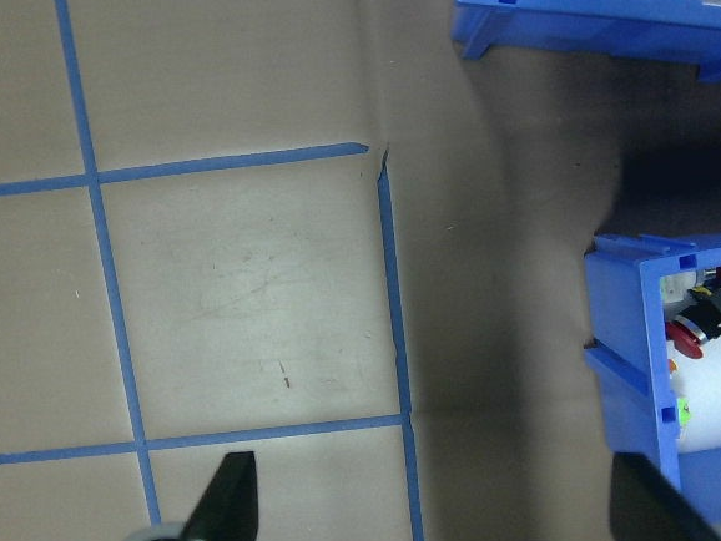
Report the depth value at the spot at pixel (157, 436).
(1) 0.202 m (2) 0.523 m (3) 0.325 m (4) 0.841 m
2
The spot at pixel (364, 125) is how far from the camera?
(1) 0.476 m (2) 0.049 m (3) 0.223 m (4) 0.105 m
1
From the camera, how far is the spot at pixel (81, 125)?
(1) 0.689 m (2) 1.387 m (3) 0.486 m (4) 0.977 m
3
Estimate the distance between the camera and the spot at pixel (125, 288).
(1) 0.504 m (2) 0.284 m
1
